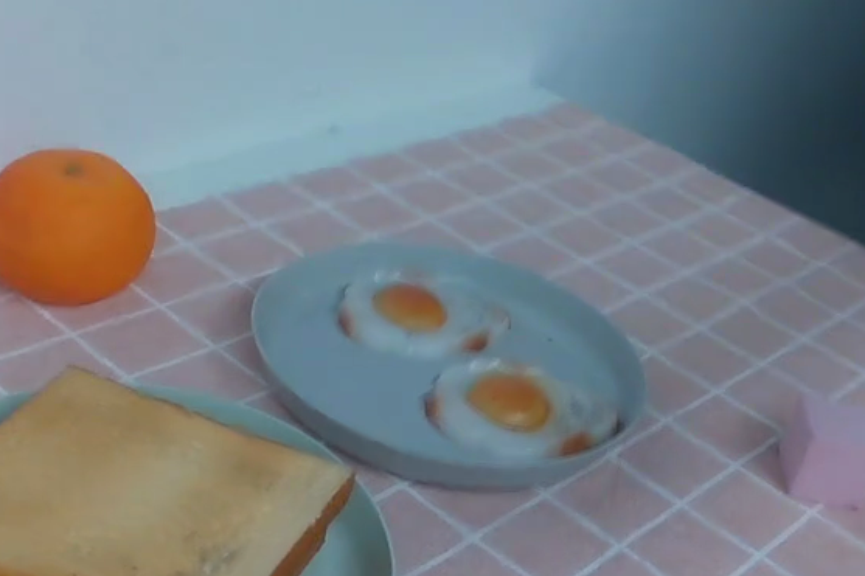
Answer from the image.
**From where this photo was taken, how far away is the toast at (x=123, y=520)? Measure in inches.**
About 17.9 inches

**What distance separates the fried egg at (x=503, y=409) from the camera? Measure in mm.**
About 621 millimetres

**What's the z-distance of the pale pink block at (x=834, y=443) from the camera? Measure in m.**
About 0.618 metres

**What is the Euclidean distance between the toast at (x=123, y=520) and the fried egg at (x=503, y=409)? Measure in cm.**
About 21.1 centimetres

